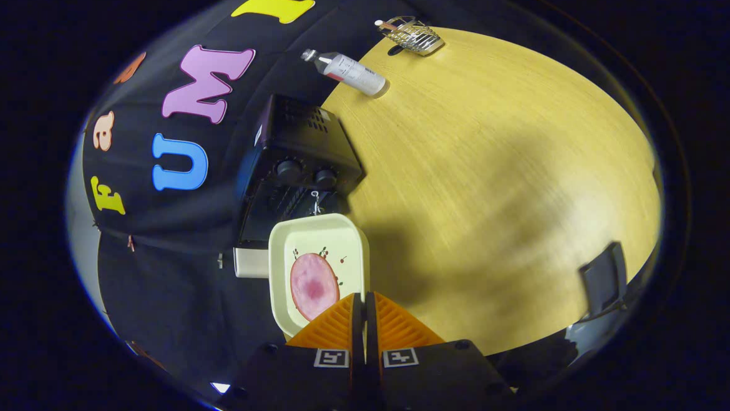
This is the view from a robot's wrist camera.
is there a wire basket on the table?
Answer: yes, near the top edge.
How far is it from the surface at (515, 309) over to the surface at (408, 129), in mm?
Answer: 334 millimeters
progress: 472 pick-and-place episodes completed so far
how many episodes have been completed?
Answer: 472 episodes
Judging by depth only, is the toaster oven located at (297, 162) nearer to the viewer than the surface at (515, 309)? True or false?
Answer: False
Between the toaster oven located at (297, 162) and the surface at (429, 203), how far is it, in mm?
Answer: 201 millimeters
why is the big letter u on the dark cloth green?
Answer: the letter u is actually blue, not green.
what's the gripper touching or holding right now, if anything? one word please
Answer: tray
